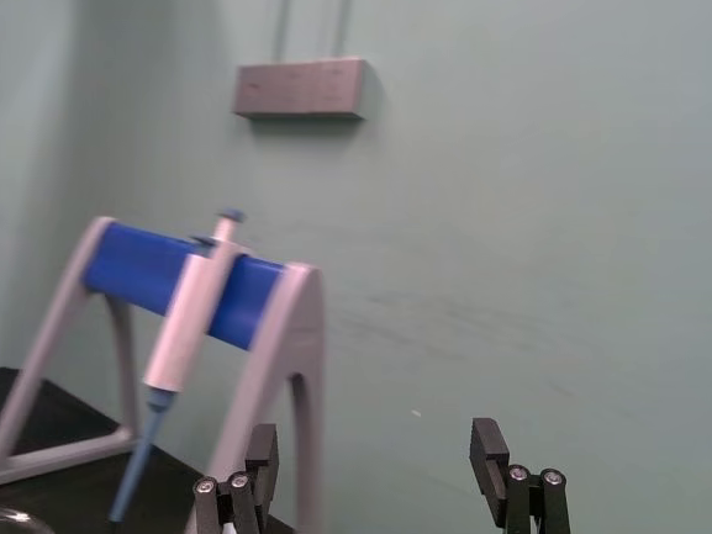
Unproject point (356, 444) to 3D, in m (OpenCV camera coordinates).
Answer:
(0.000, 0.283, 0.773)

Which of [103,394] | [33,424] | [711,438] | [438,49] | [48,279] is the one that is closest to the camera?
[711,438]

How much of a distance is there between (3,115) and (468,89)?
141.1 cm

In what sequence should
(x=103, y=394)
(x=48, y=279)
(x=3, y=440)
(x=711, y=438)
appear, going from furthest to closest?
1. (x=48, y=279)
2. (x=103, y=394)
3. (x=711, y=438)
4. (x=3, y=440)

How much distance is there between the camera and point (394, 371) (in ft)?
2.440

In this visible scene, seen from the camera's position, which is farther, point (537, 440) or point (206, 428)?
point (206, 428)

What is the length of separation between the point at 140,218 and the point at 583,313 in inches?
35.58

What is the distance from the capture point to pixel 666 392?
56.9 centimetres

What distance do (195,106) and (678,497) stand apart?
1012mm

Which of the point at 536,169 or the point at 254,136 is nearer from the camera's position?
the point at 536,169

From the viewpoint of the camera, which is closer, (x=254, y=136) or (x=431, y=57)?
(x=431, y=57)

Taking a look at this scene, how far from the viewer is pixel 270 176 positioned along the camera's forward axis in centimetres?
88.0

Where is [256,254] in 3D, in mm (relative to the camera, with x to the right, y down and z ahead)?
(-184, -23, 891)

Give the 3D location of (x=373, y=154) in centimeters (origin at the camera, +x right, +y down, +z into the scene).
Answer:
(2.7, -17.9, 77.7)

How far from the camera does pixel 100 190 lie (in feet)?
3.758

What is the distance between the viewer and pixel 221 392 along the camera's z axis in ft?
2.998

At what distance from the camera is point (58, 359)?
1219 millimetres

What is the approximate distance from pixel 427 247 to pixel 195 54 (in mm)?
658

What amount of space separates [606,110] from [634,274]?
20.9 cm

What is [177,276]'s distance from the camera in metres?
0.422

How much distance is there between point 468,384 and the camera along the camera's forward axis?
2.254ft

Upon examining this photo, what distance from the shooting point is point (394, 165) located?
0.757 m

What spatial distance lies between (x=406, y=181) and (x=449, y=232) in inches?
4.17
